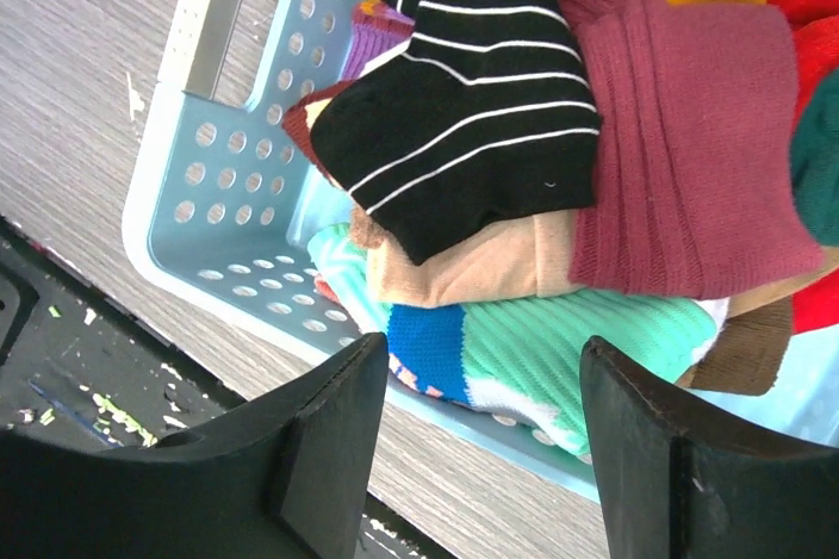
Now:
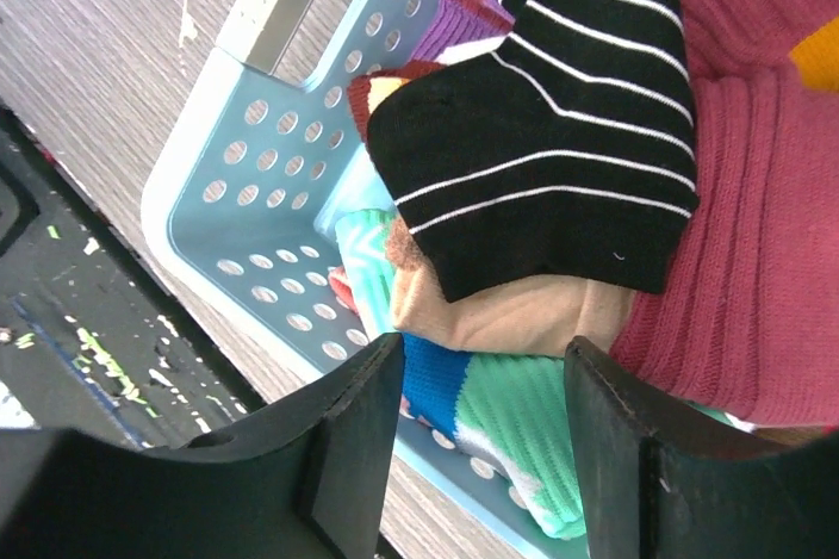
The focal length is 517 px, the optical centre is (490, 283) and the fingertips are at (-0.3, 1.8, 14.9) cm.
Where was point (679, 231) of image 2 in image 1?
[594, 149]
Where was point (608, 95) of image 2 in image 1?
[504, 56]
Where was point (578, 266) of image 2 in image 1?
[520, 204]
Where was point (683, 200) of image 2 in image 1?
[588, 121]
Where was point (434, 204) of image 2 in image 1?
[382, 185]
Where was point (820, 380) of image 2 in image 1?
[752, 244]
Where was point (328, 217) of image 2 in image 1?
[298, 231]
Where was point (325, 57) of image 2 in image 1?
[259, 79]
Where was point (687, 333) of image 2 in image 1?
[626, 235]
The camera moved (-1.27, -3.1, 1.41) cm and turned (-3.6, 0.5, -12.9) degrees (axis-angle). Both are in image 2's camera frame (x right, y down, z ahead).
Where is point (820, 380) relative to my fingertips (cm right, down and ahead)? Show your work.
Same point in image 1: (752, 244)
Lens distortion: small
With the camera's turn undone = (752, 244) rotated by (3.6, -0.5, 12.9) degrees = (753, 271)
Disparity in y = 271 - 380 = -109 px
Pixels from centre = 271 - 283 = -12 px
Depth = (focal length · move down - pixels from centre · move ahead) / disparity = (517 · (-3.1) - (-12) · 1.41) / (-109) = (-1602.7 - (-16.92)) / (-109) = -1585.78 / (-109) = 14.5 cm
Right of the camera ≈ 9.4 cm
Down from the camera ≈ 2.8 cm
From the fingertips = (right, down, depth) - fingertips = (9.4, 2.8, 14.5) - (-0.3, 1.8, 14.9) = (9.7, 1.0, -0.4) cm
Would the fingertips close on that exact spot? no
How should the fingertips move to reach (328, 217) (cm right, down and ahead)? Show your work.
Same point in image 1: (298, 231)
Lens distortion: small
With the camera's turn undone = (298, 231) rotated by (3.6, -0.5, 12.9) degrees = (311, 155)
Disparity in y = 155 - 217 = -62 px
Pixels from centre = 155 - 283 = -128 px
Depth = (focal length · move down - pixels from centre · move ahead) / disparity = (517 · (-3.1) - (-128) · 1.41) / (-62) = (-1602.7 - (-180.48)) / (-62) = -1422.22 / (-62) = 22.9 cm
Right of the camera = (x - centre x) · depth / focal length = (328 - 490) · 22.9 / 517 = -7.2 cm
Down from the camera = (y - centre y) · depth / focal length = (217 - 283) · 22.9 / 517 = -2.9 cm
From the fingertips = (right, down, depth) - fingertips = (-7.2, -2.9, 22.9) - (-0.3, 1.8, 14.9) = (-6.9, -4.7, 8.0) cm
Would the fingertips close on that exact spot? no
